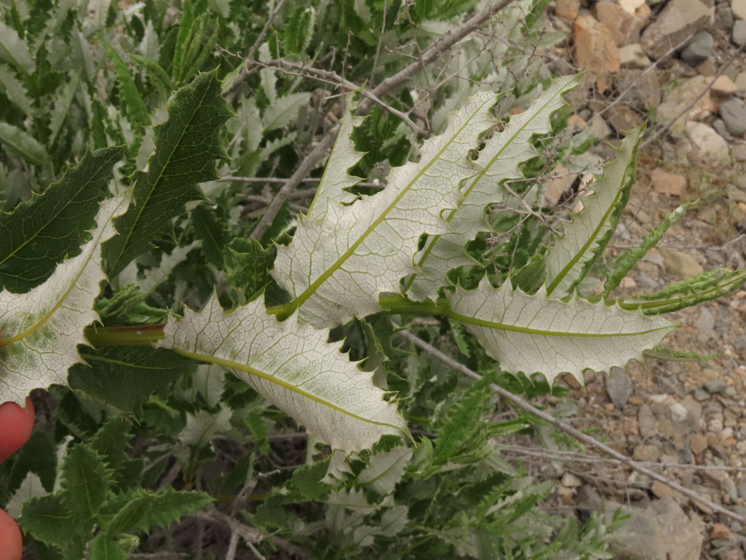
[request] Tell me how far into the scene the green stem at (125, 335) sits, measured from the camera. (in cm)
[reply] 32.5 cm
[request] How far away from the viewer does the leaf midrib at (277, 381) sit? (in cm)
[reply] 30.1 cm
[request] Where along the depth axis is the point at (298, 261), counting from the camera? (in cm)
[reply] 31.9 cm
